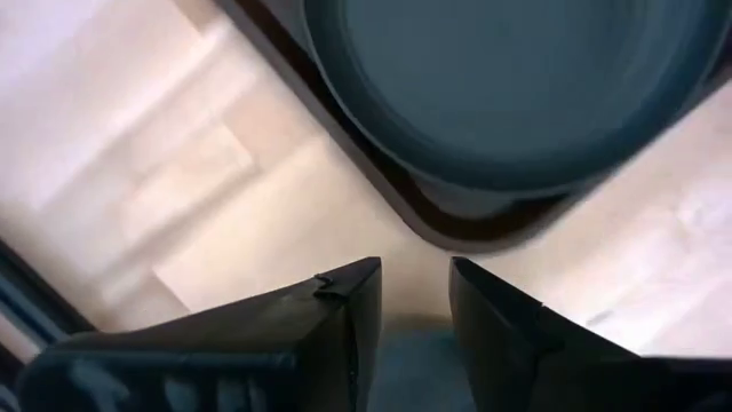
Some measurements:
Distance, the surface at (246, 133) to the surface at (496, 308)? I need it in cm. Answer in JSON.
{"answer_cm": 20.6}
Distance, the surface at (337, 324) to the surface at (158, 221)? I need it in cm. Answer in JSON.
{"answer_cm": 21.9}
Distance, the surface at (57, 85) to the surface at (229, 197)? I need it in cm. Answer in JSON.
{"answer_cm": 12.1}
What is the distance between the camera and the surface at (229, 197)? I need it in cm. Answer in JSON.
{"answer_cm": 24.4}
What's the depth of the surface at (496, 308) in this frame? I need it in cm. Answer in JSON.
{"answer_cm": 7.6}
